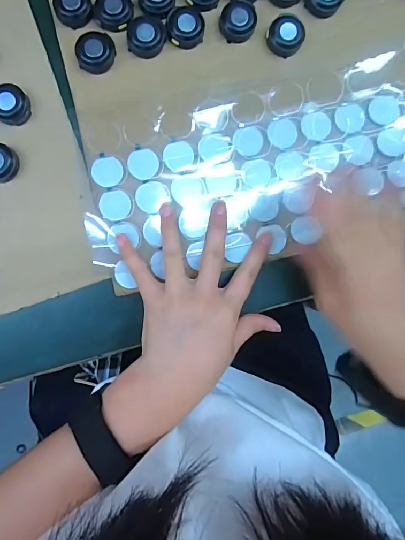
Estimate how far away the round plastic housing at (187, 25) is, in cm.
30.6
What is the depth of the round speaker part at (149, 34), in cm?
30.2
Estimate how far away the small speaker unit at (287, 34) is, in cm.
31.0
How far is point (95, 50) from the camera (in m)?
0.297
